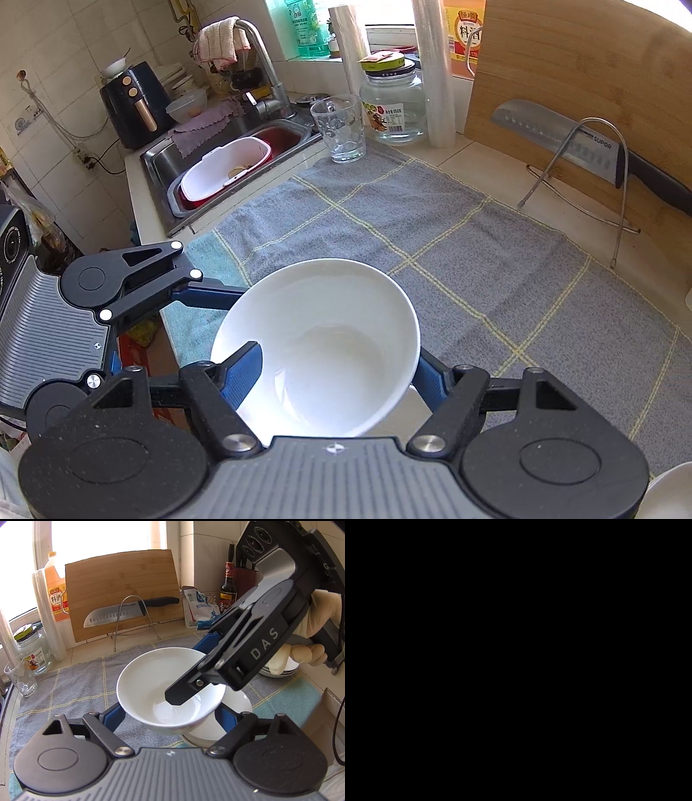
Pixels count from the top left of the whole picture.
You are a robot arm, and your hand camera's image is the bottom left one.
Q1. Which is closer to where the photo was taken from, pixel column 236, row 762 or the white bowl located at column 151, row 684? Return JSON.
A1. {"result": "pixel column 236, row 762"}

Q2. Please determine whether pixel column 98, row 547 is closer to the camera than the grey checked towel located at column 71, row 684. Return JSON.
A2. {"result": false}

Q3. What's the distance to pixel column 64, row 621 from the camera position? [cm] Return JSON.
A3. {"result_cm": 44.2}

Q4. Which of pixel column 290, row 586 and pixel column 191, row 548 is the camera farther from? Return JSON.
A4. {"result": "pixel column 191, row 548"}

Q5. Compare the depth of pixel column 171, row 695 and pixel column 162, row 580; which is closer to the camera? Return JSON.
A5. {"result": "pixel column 171, row 695"}

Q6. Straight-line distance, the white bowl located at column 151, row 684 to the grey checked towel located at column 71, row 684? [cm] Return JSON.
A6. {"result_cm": 27.8}

